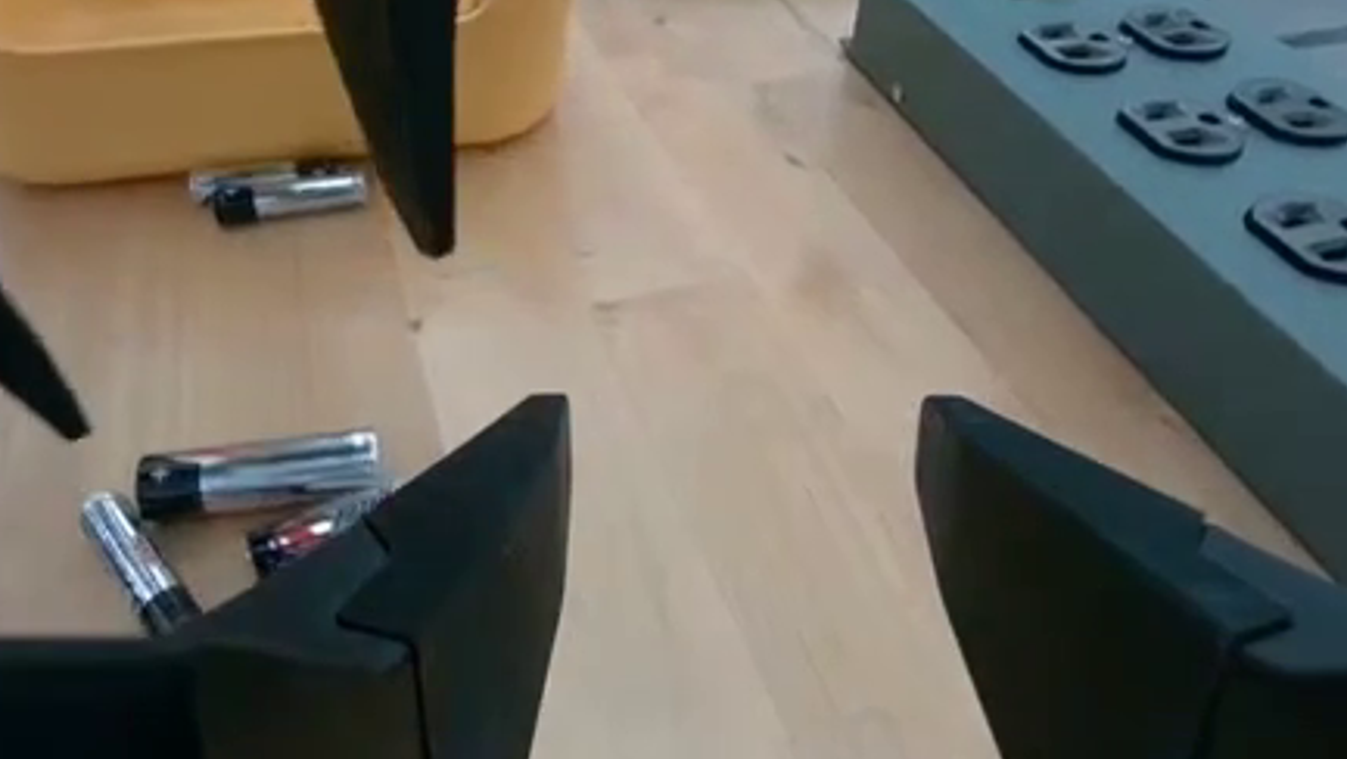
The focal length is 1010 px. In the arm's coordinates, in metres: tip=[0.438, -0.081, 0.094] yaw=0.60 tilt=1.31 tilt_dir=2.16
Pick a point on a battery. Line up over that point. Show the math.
Battery: at (281, 471)
Spot straight below the gripper: below the picture
Offset right in the picture ≈ -0.088 m
Offset up in the picture ≈ 0.069 m
Picture right, in the arm's axes = (cos(yaw), sin(yaw)) = (cos(0.60), sin(0.60)) = (0.825, 0.565)
Picture up, in the arm's axes = (-sin(yaw), cos(yaw)) = (-0.565, 0.825)
Move = offset right · picture right + offset up · picture up = -0.088 · (0.825, 0.565) + 0.069 · (-0.565, 0.825) = (-0.112, 0.007) m
Target = tip + move = (0.438, -0.081) + (-0.112, 0.007) = (0.326, -0.074) m
Distance to move = √((-0.112)² + 0.007²) = 0.112 m
Lined up to begin with (within 0.02 m)? 0.112 ≥ 0.02, so no
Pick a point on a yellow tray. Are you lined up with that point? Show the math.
Yellow tray: at (101, 17)
Spot straight below the gripper: below the picture
Offset right in the picture ≈ -0.217 m
Offset up in the picture ≈ 0.279 m
Picture right, in the arm's axes = (cos(yaw), sin(yaw)) = (cos(0.60), sin(0.60)) = (0.825, 0.565)
Picture up, in the arm's axes = (-sin(yaw), cos(yaw)) = (-0.565, 0.825)
Move = offset right · picture right + offset up · picture up = -0.217 · (0.825, 0.565) + 0.279 · (-0.565, 0.825) = (-0.337, 0.108) m
Target = tip + move = (0.438, -0.081) + (-0.337, 0.108) = (0.101, 0.027) m
Distance to move = √((-0.337)² + 0.108²) = 0.354 m
Lined up (within 0.02 m)? 0.354 ≥ 0.02, so no
